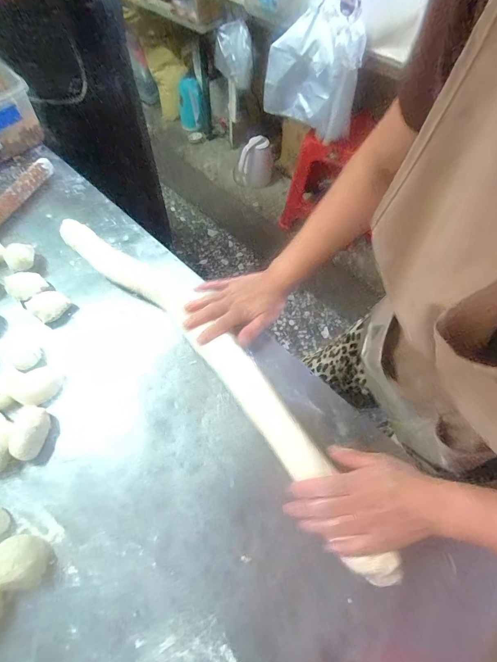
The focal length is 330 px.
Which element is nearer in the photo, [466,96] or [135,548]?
[466,96]

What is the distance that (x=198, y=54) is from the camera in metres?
1.798

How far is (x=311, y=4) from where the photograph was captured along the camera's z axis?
3.364ft

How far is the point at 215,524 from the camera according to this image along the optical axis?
39.1 centimetres

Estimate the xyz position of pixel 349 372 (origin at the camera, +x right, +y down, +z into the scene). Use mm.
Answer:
(199, 84, 662)

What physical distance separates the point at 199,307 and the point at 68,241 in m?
0.295

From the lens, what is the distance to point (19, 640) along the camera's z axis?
33.3 centimetres

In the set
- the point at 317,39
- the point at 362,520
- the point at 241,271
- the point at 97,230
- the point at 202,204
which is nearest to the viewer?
the point at 362,520

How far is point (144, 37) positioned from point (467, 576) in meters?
2.722

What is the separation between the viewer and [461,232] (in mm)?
223

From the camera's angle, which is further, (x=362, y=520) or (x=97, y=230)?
(x=97, y=230)

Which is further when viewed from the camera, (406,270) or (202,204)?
(202,204)

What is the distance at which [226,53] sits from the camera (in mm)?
1502

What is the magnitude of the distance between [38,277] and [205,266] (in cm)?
110.8

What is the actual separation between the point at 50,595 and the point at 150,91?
2.793 meters

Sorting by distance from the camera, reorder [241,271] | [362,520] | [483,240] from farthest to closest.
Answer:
[241,271], [362,520], [483,240]

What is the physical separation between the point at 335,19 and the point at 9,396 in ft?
4.390

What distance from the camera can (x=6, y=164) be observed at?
0.711 metres

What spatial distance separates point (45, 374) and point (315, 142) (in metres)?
1.422

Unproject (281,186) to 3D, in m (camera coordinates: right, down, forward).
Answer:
(0.195, -0.885, 1.990)

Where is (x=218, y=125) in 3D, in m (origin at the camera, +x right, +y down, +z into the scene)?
(-0.218, -1.440, 2.264)

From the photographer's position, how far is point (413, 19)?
3.591ft

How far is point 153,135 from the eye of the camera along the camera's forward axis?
214.7 cm
